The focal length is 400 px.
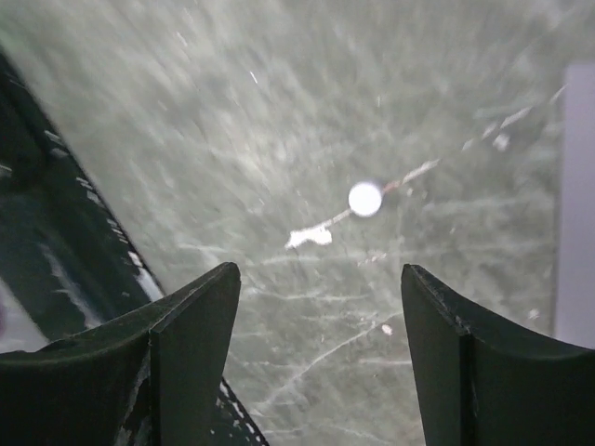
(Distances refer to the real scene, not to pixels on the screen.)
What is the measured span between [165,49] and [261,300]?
7.12 inches

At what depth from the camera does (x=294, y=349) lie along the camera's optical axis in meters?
0.298

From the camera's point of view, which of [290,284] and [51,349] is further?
[290,284]

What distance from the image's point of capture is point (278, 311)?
29.4cm

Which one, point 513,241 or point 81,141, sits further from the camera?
point 81,141

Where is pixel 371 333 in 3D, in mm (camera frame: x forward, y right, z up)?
(278, 52, -77)

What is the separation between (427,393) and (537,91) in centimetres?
19.3

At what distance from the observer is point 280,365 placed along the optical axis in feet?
0.998

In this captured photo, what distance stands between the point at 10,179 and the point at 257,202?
0.628 feet

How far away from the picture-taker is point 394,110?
23.9cm

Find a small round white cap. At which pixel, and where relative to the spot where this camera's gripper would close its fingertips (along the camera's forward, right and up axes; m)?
(364, 198), offset (0.107, 0.035, 0.034)

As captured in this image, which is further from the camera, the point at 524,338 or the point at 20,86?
the point at 20,86

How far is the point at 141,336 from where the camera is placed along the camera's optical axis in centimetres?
8.2

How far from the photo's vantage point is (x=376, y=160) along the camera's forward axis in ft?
0.818

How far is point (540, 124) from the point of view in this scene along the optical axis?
0.219m

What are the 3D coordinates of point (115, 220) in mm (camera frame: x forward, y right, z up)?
(312, -133, 2)

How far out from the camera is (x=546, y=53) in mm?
210

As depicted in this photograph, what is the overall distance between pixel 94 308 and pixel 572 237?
13.59 inches
